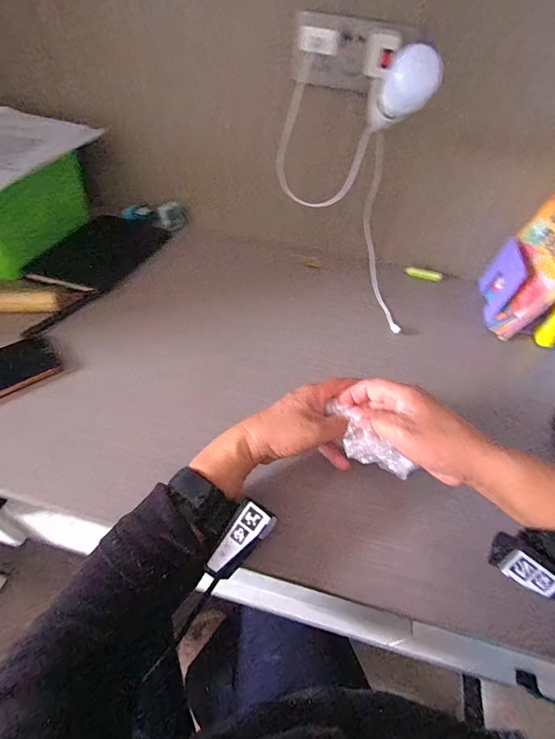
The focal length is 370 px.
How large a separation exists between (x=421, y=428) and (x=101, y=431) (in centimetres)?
35.7

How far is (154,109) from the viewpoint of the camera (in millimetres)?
654

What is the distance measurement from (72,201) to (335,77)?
48.4cm

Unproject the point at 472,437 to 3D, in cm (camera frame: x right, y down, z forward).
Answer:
(15.7, 5.5, 30.1)

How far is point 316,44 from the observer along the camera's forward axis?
0.46 meters

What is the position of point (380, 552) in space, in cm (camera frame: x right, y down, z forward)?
(10.5, 18.7, 38.3)

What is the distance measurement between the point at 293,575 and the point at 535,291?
516mm

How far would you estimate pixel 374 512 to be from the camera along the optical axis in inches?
15.84

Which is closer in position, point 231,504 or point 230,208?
point 231,504

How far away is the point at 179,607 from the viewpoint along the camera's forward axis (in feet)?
0.93

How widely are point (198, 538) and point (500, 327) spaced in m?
0.54

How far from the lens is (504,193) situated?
619mm

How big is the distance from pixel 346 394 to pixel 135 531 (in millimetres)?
228

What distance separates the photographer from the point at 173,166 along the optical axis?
0.70m

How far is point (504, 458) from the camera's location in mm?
292

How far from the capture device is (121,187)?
716mm

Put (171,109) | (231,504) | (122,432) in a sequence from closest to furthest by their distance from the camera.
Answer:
1. (231,504)
2. (122,432)
3. (171,109)

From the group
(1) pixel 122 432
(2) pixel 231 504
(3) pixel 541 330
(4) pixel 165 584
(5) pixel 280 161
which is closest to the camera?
(4) pixel 165 584

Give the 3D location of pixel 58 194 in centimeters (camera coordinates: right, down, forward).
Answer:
(-37.0, -29.7, 63.3)

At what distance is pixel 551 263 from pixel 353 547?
0.48 metres

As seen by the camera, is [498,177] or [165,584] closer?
[165,584]

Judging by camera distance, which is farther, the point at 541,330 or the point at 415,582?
the point at 541,330

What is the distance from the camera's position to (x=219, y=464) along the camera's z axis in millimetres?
339
